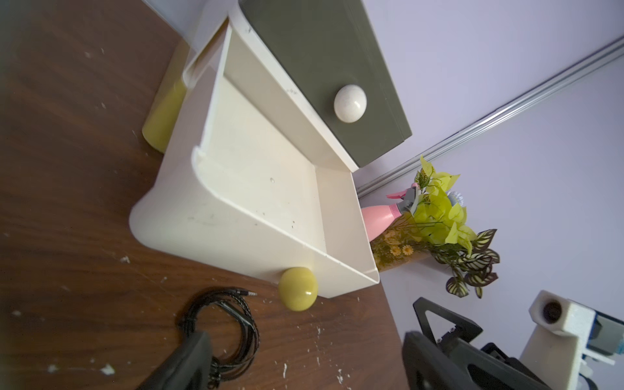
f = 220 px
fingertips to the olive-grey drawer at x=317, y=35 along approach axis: 141 mm.
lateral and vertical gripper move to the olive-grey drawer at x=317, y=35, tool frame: 4 mm right / 124 mm up.
